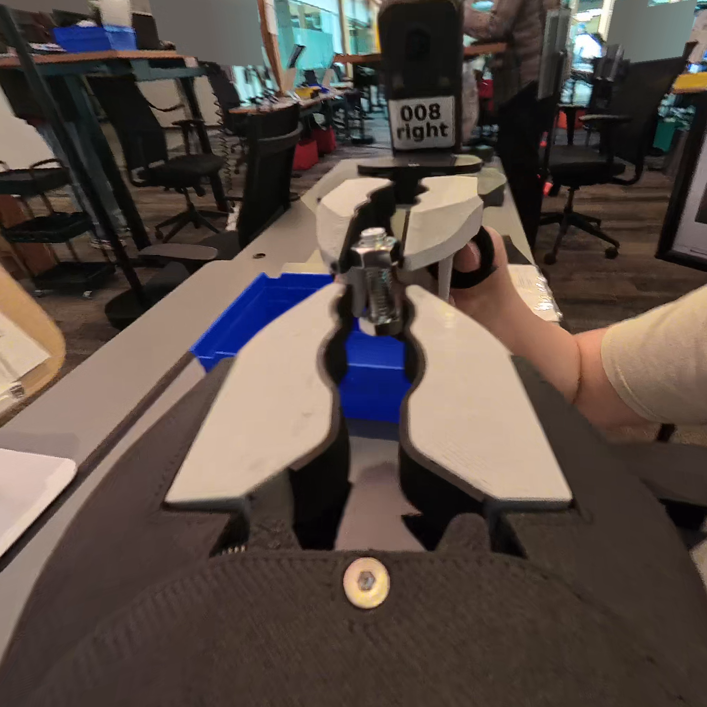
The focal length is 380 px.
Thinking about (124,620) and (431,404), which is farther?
(431,404)

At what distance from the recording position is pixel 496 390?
83 mm

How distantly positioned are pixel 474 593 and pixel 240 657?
29 mm

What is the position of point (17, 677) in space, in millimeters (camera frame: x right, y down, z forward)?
(-39, 37, 53)

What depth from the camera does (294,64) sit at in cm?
393.9

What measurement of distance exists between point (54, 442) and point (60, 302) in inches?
91.39

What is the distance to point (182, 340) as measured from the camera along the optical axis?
0.683 metres

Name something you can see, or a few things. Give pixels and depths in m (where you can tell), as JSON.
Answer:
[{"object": "hex nut", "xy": [369, 253], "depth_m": 0.123}, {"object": "silver bolt", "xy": [379, 293], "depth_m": 0.130}, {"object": "grey table", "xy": [128, 372], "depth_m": 0.625}, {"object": "blue bin", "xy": [267, 313]}]

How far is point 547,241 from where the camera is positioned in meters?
2.433

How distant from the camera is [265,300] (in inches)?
25.43

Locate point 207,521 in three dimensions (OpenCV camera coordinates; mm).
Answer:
(-22, 26, 66)

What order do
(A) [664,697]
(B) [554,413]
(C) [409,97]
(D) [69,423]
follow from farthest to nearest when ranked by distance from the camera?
(D) [69,423] > (C) [409,97] > (B) [554,413] > (A) [664,697]

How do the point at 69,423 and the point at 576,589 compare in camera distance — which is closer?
the point at 576,589

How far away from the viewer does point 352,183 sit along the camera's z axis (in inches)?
7.44

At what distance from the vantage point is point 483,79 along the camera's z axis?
2.579 m

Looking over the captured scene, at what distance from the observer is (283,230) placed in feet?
3.790

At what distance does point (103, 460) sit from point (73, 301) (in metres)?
2.357

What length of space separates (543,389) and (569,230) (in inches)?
119.57
